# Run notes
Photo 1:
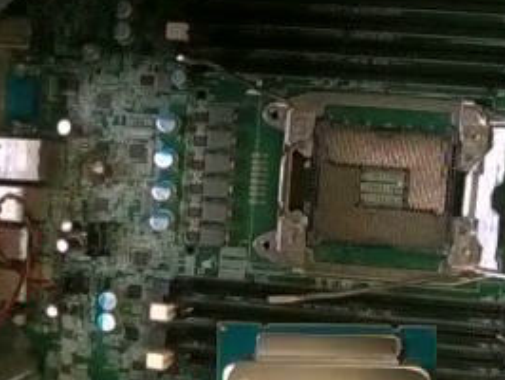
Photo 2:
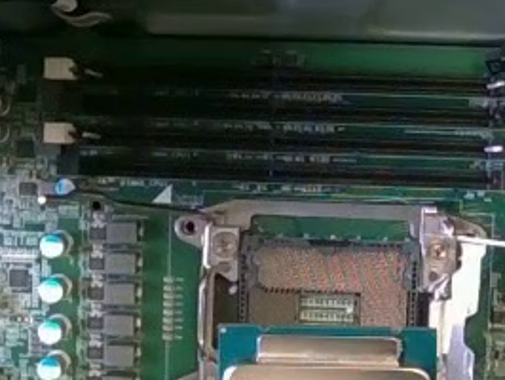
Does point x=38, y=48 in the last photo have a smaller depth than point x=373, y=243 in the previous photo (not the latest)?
Yes
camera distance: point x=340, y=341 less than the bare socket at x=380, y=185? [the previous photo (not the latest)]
Yes
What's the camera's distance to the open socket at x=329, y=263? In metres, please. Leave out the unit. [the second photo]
0.247
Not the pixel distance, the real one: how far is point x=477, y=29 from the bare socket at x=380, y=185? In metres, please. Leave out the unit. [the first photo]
0.075
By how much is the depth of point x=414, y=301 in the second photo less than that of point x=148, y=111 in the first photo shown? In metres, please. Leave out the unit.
0.083
